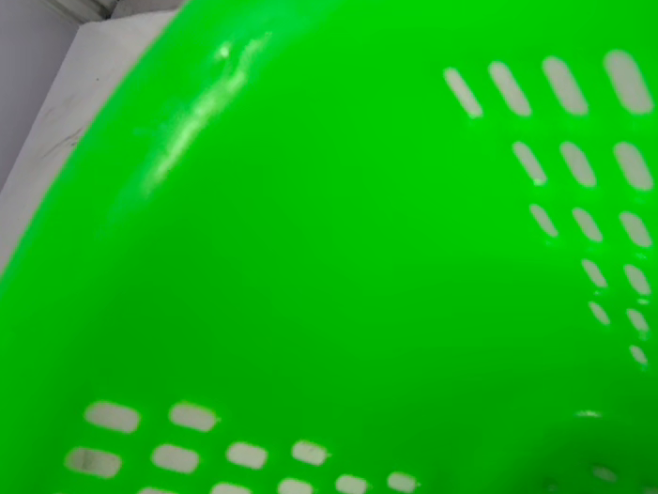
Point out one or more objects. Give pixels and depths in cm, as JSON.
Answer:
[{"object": "green basket", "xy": [331, 263], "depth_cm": 10.6}]

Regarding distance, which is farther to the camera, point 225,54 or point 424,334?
point 424,334

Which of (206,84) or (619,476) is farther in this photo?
(619,476)

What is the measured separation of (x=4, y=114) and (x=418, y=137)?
1.868 ft

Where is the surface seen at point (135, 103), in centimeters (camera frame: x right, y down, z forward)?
(-2.7, -1.9, 10.1)

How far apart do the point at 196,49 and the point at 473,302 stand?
5.6cm

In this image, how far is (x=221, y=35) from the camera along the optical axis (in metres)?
0.092

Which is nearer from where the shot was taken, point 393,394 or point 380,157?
point 380,157

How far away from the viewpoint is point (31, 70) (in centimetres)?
59.0

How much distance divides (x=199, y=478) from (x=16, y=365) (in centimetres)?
3.3

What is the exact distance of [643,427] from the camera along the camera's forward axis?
0.113 metres

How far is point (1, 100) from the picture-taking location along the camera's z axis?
58.1cm

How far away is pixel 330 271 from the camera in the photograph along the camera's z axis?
10.7cm

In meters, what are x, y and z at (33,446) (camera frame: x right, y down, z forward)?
(-0.043, 0.029, 0.102)

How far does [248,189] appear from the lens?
0.331 ft

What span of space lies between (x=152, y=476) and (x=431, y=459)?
0.056 meters

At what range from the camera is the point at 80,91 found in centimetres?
50.1

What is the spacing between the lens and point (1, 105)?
58.2cm
